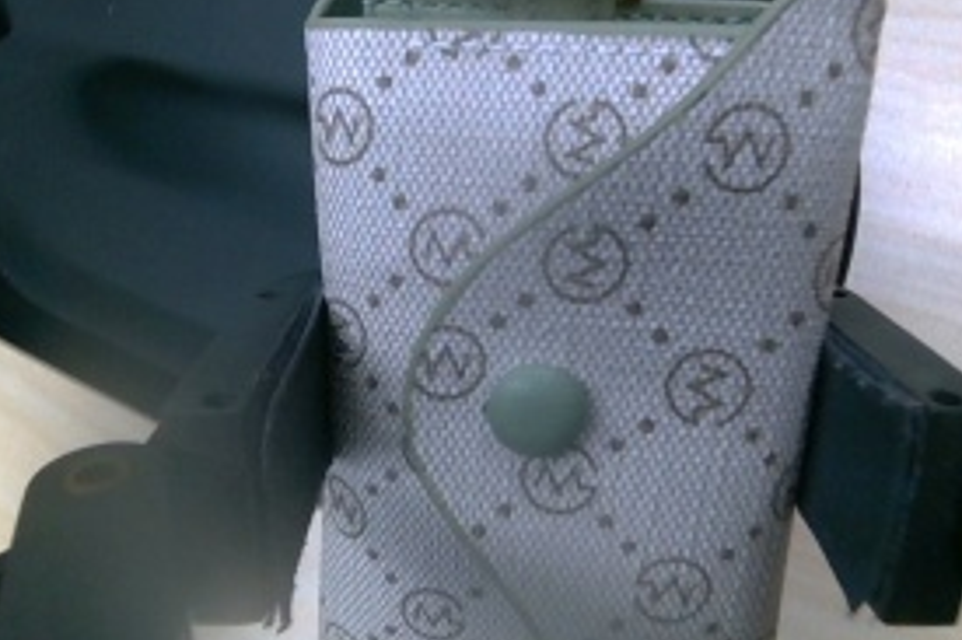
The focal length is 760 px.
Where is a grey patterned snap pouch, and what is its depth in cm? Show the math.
Position in the image: (585, 148)
Edges: (330, 309), (827, 309)
Span in pixels = 827 − 330 = 497 px
Real span ≈ 5.0 cm
Depth = focal length × real span / span in pixels = 760 × 5.0 / 497 = 7.6 cm
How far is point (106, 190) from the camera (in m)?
0.240
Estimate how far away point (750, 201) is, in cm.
6.9
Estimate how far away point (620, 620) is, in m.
0.082
